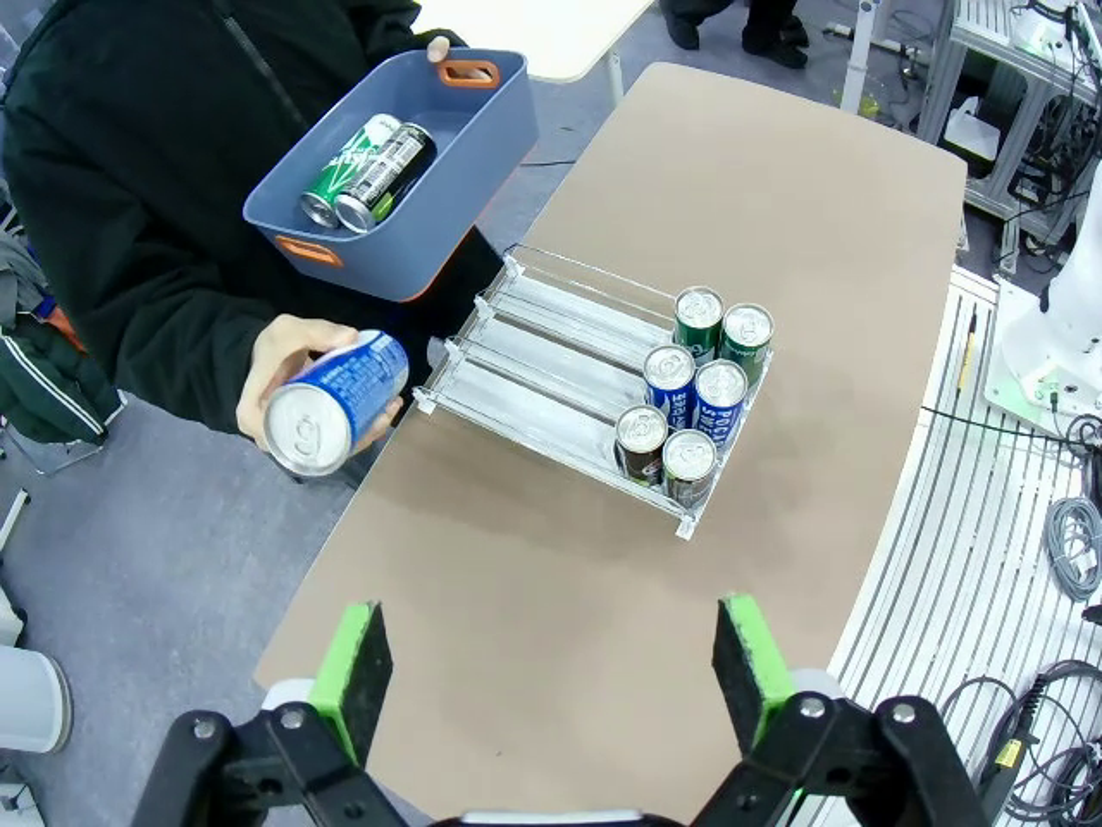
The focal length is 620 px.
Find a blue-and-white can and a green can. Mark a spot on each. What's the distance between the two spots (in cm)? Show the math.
Blue-and-white can: pixel (667, 366), depth ≈ 60.3 cm
Green can: pixel (748, 323), depth ≈ 60.5 cm
Offset in the image plane ≈ 9.7 cm
Depth offset = 60.5 - 60.3 = 0.2 cm
Total distance = √(offset in the image plane² + depth offset²) = √(9.7² + 0.2²) = 9.7 cm
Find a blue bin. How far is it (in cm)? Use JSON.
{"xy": [479, 121], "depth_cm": 52.8}
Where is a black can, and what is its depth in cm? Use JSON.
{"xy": [407, 154], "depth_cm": 56.7}
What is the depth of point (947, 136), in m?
1.605
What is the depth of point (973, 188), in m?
1.644
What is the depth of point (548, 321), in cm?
80.7
